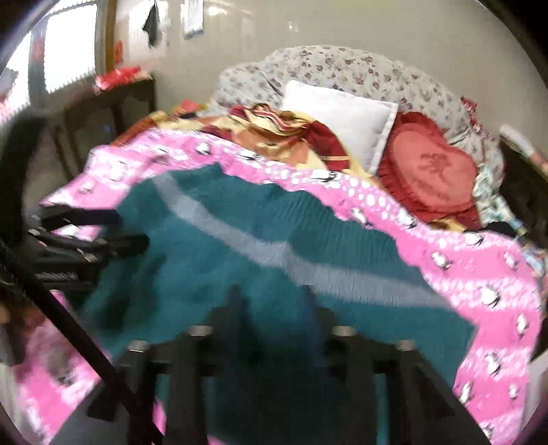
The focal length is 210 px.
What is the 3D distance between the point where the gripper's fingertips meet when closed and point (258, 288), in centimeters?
1.5

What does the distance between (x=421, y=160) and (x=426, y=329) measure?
23.36 inches

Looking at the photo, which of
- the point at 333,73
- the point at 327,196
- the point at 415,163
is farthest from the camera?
the point at 333,73

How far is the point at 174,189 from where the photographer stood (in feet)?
0.756

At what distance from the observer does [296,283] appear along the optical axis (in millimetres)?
146

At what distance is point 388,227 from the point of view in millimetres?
335

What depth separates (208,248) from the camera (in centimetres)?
17.7

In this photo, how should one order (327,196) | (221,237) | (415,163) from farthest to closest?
1. (415,163)
2. (327,196)
3. (221,237)

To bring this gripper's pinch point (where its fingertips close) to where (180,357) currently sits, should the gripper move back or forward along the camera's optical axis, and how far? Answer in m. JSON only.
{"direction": "back", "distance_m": 0.069}

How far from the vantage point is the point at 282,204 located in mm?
205

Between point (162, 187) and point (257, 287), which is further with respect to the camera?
point (162, 187)

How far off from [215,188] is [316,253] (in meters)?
0.136

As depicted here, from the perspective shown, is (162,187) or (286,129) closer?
(162,187)

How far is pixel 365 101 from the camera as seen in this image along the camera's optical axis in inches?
21.60

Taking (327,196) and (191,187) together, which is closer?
(191,187)

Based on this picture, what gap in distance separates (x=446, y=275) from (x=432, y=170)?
1.216 feet

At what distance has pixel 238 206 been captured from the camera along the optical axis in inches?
8.29

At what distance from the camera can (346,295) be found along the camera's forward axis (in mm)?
143

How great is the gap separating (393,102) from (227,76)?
2.328ft

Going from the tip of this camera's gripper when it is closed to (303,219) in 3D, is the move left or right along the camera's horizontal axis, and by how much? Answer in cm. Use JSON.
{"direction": "right", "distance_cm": 2.9}

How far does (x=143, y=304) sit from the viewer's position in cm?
14.2

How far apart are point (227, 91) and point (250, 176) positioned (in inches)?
25.35

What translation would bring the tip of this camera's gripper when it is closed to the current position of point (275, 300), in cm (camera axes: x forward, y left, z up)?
(0.6, -0.2, -0.6)

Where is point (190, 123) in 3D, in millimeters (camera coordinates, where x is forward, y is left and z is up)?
(583, 259, 367)

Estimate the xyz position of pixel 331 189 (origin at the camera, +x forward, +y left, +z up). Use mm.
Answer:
(367, -112, 84)

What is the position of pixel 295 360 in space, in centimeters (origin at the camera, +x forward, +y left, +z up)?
(11.8, -1.7, -8.0)

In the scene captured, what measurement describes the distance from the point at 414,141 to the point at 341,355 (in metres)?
0.723
